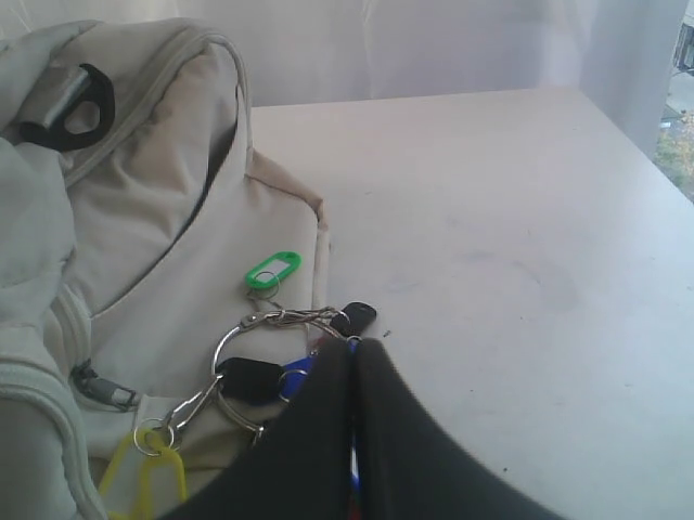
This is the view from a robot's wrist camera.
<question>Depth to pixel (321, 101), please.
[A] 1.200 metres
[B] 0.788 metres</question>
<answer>B</answer>
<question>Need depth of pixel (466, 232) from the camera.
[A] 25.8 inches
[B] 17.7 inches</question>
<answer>B</answer>
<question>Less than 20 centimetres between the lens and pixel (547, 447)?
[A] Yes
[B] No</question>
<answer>B</answer>
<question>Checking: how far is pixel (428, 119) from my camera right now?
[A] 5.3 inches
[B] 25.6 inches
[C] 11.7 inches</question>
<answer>B</answer>
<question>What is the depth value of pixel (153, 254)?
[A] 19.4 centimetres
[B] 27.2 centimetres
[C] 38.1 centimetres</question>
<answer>B</answer>
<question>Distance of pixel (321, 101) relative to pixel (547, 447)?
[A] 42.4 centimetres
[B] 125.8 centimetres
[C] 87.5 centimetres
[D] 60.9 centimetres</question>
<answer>D</answer>
